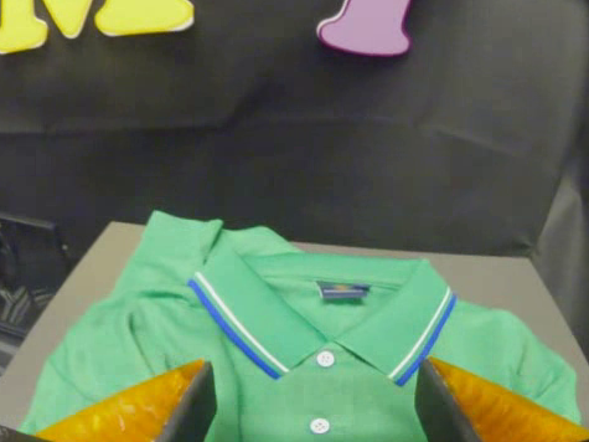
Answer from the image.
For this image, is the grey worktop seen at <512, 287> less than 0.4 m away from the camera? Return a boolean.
True
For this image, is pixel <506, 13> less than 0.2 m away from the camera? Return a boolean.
False
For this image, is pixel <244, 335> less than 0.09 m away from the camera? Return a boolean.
False
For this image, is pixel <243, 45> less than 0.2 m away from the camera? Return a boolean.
False
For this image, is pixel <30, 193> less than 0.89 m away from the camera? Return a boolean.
True
